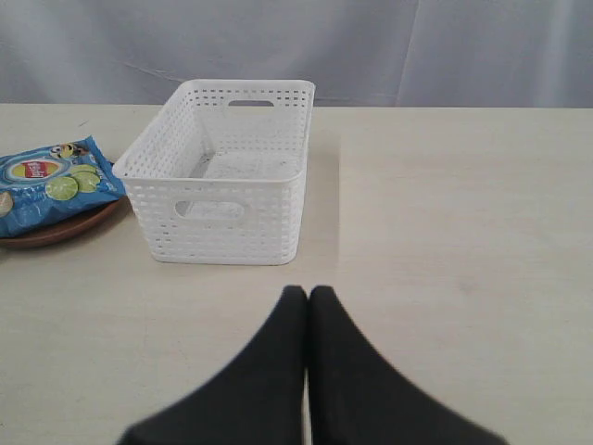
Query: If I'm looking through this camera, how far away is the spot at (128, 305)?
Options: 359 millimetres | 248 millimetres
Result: 359 millimetres
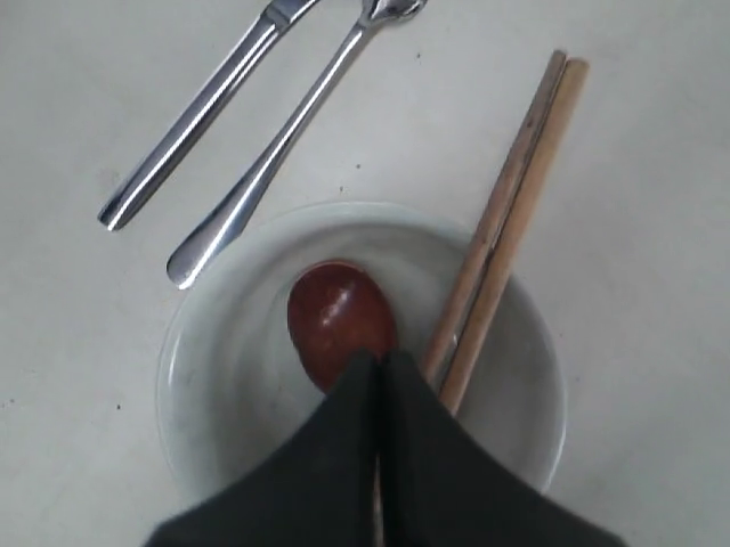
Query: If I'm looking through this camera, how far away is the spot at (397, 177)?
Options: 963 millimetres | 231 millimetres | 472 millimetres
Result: 231 millimetres
